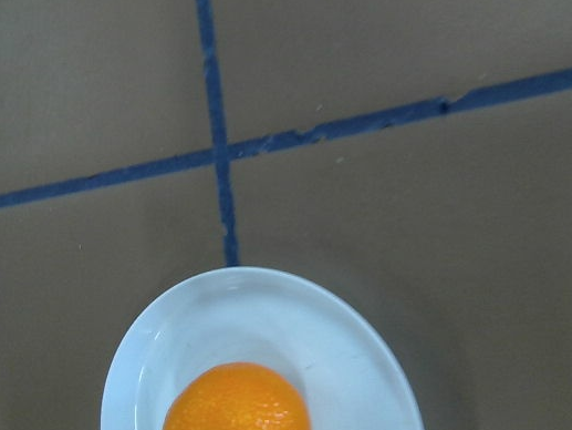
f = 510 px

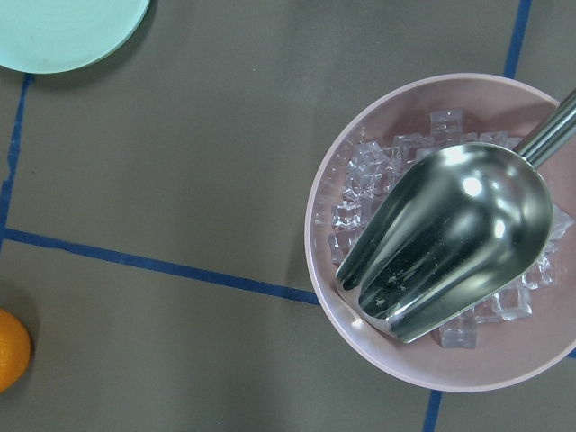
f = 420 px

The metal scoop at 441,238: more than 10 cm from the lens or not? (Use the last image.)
yes
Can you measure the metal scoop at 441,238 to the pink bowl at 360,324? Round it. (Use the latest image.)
around 8 cm
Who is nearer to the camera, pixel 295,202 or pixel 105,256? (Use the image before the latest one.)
pixel 295,202
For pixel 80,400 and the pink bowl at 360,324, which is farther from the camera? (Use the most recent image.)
pixel 80,400
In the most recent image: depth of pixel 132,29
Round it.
around 35 cm
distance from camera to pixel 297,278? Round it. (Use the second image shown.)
around 36 cm
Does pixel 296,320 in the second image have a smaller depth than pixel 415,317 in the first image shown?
no
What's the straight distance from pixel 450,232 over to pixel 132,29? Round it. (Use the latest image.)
around 30 cm
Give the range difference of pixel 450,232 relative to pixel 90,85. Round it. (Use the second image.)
around -9 cm
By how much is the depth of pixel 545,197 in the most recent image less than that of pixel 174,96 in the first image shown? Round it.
7 cm
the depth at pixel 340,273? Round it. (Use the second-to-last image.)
around 28 cm
